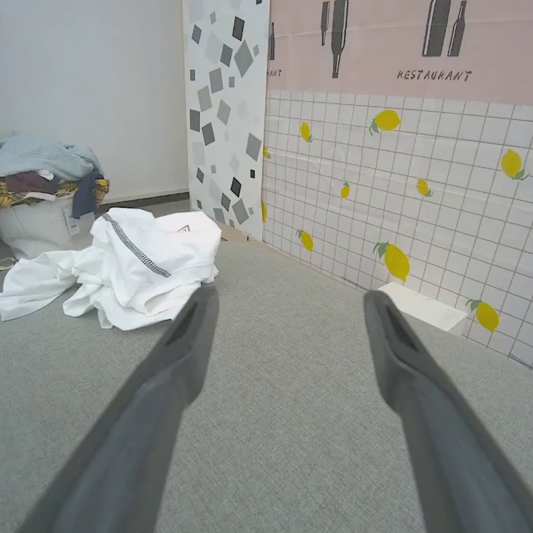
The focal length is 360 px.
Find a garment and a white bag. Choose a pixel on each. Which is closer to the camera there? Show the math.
Garment: at (143, 267), depth ≈ 41.1 cm
White bag: at (38, 228), depth ≈ 132.1 cm
Depths: 41.1 < 132.1
Closer to the camera: garment
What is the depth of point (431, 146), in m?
0.853
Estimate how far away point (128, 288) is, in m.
0.407
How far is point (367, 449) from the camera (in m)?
0.267
